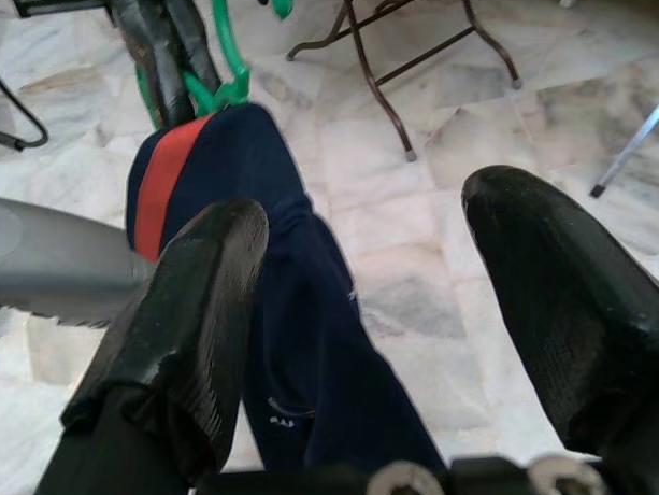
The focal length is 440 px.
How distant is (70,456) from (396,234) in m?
1.01

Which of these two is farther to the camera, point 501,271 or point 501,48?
point 501,48

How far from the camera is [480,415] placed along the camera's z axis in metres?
0.84

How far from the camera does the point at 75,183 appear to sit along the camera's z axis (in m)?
1.19

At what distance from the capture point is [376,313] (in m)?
0.96

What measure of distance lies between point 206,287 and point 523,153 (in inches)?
48.66

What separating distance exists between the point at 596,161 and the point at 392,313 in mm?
680

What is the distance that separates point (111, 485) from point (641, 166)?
1.34m

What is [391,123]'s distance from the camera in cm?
125.1

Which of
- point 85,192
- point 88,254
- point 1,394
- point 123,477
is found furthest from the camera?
point 85,192

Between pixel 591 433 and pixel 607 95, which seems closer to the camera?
pixel 591 433

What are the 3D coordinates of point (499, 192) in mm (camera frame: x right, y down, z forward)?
(35, -11, 87)

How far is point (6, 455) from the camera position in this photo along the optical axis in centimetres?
87.5

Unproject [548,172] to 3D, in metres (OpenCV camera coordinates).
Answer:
(0.566, -0.193, 1.105)

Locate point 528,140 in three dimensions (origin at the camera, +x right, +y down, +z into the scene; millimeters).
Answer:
(544, -292, 1172)

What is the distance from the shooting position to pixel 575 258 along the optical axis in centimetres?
6.4

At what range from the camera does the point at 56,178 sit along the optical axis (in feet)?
3.96

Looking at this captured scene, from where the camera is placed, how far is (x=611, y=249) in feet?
0.21

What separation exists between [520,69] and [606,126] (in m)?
0.32

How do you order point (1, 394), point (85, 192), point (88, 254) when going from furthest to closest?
point (85, 192) → point (1, 394) → point (88, 254)

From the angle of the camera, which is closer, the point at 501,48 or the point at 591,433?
the point at 591,433

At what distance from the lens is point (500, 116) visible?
1228 mm
